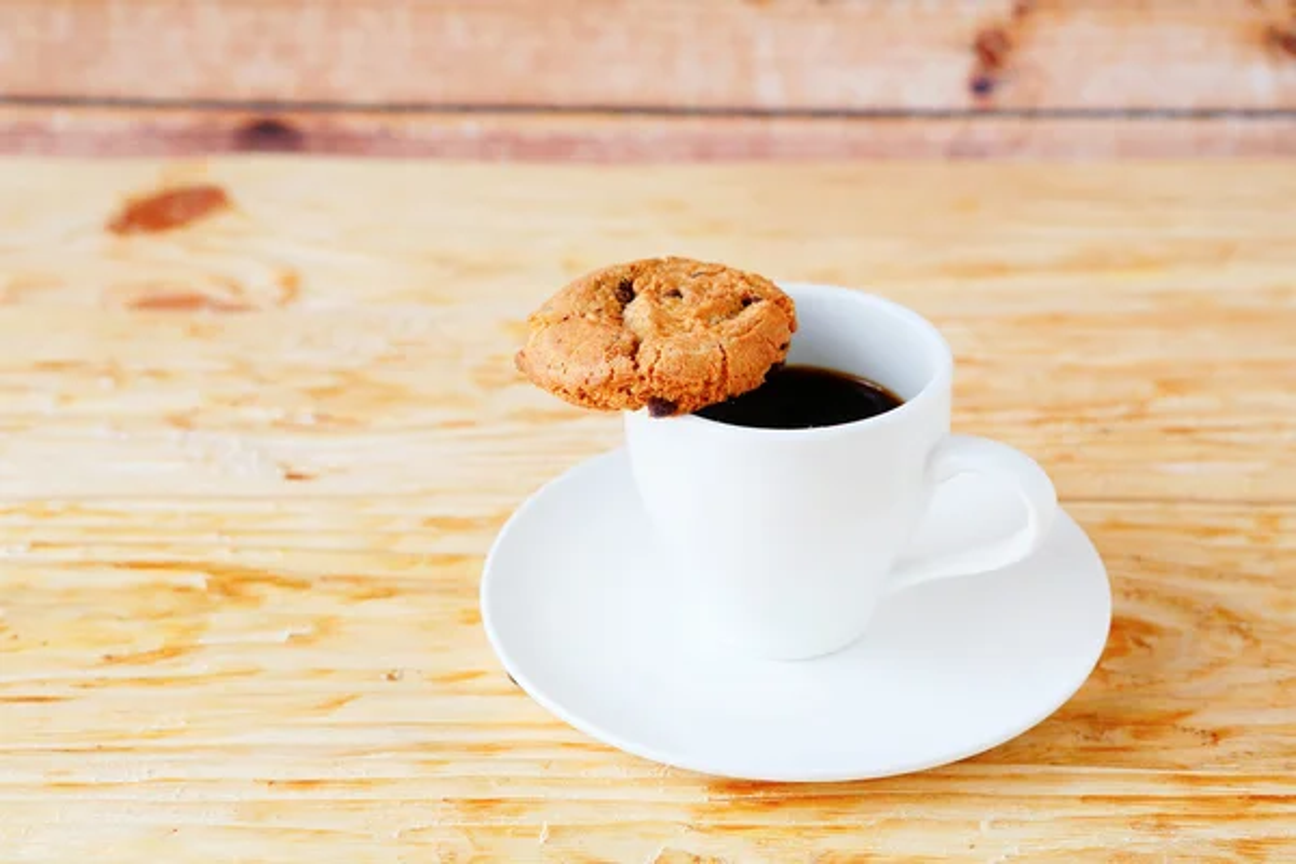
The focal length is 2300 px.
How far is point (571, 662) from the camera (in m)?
0.503
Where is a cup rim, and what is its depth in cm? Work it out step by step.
Location: (867, 422)
Edges: (666, 420), (942, 338)
Size in pixels = sqrt((942 - 666)^2 + (420 - 338)^2) = 288 px
Physical size ≈ 6.3 cm
Distance from the camera = focal length * physical size / size in pixels = 2300 * 6.3 / 288 = 50.3 cm
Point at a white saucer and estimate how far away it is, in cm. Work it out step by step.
Location: (780, 711)
Edges: (482, 616), (1087, 677)
Size in pixels = sqrt((1087 - 482)^2 + (677 - 616)^2) = 608 px
Physical size ≈ 13.3 cm
Distance from the camera = focal length * physical size / size in pixels = 2300 * 13.3 / 608 = 50.3 cm
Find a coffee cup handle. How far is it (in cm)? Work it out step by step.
Location: (994, 547)
Edges: (888, 592), (1024, 454)
Size in pixels = sqrt((1024 - 888)^2 + (592 - 454)^2) = 194 px
Physical size ≈ 4.3 cm
Distance from the camera = focal length * physical size / size in pixels = 2300 * 4.3 / 194 = 51.0 cm
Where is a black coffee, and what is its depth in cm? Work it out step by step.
Location: (804, 400)
Edges: (698, 411), (897, 396)
Size in pixels = sqrt((897 - 698)^2 + (411 - 396)^2) = 200 px
Physical size ≈ 4.6 cm
Distance from the camera = focal length * physical size / size in pixels = 2300 * 4.6 / 200 = 52.9 cm
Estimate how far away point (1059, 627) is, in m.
0.508
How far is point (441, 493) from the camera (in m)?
0.602
